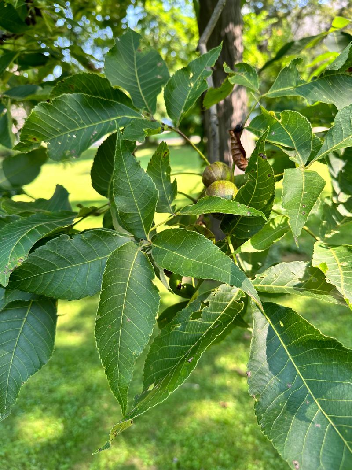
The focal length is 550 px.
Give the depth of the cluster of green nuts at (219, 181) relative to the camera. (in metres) 0.554
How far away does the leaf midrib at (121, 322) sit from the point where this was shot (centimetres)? 46.1
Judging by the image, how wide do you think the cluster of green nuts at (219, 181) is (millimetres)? 36
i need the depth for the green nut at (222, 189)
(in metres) 0.543
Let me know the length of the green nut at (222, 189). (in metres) 0.031
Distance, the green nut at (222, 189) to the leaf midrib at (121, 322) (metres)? 0.171
